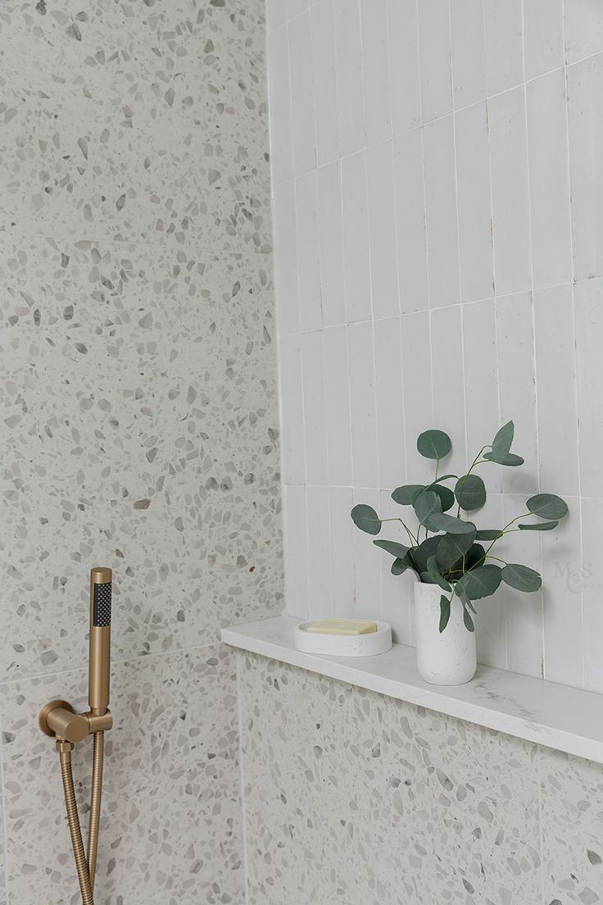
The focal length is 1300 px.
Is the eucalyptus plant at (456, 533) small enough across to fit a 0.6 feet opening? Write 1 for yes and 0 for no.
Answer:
0
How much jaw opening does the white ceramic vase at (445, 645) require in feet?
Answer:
Around 0.3 feet across.
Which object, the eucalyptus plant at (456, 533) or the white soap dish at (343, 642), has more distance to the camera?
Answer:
I'd go with the white soap dish.
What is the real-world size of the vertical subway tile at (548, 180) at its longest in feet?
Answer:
0.9 feet end to end.
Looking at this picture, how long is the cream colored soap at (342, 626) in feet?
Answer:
I'd say 0.4 feet.
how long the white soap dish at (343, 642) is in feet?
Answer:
Looks like 0.5 feet.
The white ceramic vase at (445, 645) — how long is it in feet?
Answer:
close to 0.5 feet
